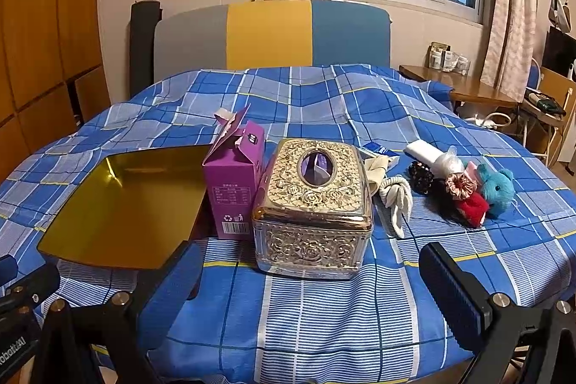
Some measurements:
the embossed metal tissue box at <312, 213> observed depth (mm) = 239
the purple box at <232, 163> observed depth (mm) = 272
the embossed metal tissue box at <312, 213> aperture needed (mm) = 115
